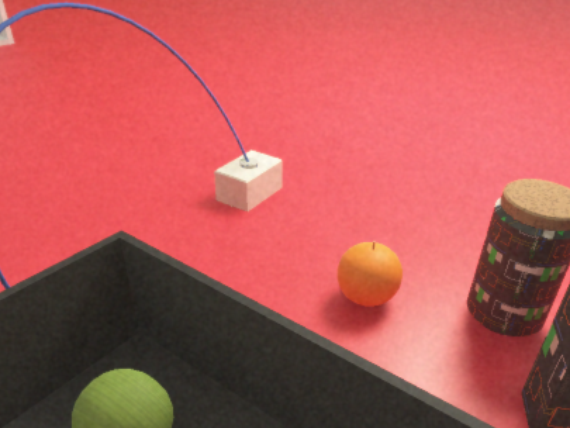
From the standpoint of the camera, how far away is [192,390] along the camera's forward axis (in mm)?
463

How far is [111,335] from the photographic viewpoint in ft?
1.632

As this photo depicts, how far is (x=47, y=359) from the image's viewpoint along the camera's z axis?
1.459 ft

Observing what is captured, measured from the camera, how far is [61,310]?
0.440 metres

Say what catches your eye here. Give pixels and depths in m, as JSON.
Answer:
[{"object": "jar", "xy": [525, 255], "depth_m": 0.473}]

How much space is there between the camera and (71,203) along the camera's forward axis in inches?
29.52

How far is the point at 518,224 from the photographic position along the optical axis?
47.0 centimetres
